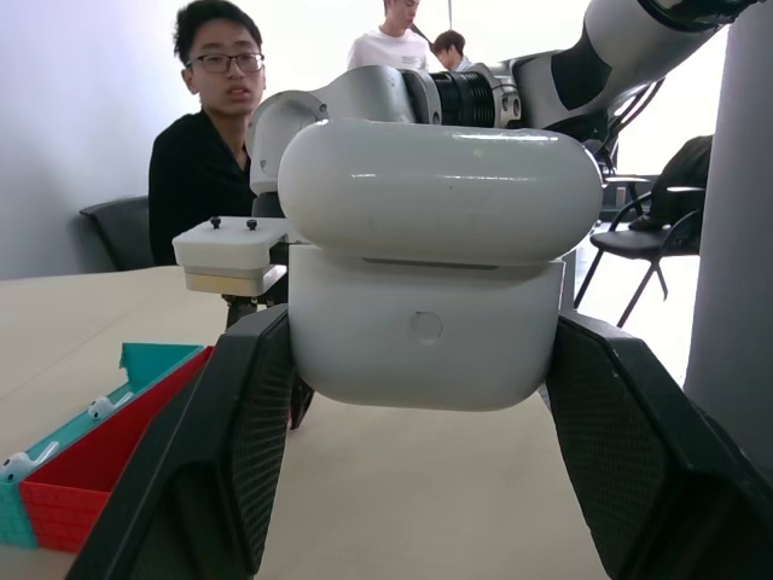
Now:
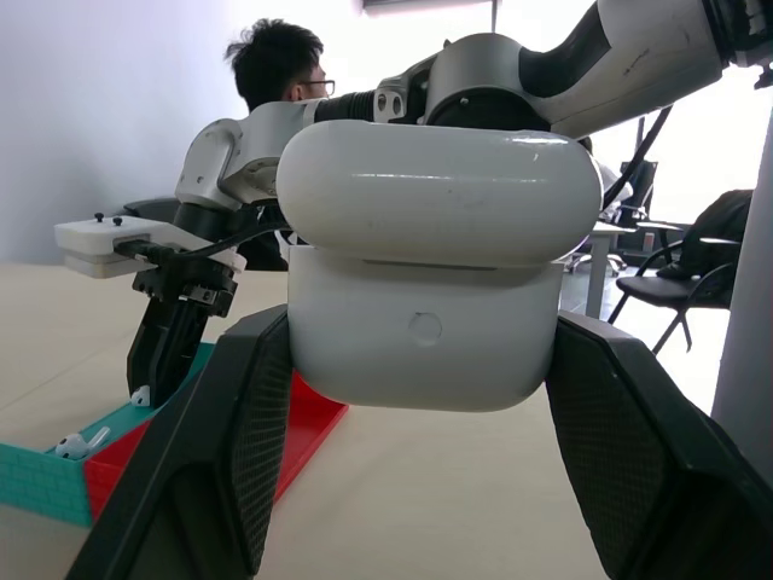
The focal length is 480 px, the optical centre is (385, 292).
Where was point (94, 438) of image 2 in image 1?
[41, 454]
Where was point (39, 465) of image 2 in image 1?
out of view
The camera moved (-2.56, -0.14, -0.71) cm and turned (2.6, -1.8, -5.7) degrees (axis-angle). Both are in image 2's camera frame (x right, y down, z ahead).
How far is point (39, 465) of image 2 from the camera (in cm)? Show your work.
Match in image 1: out of view, so can't triangulate
Depth ≈ 25.6 cm
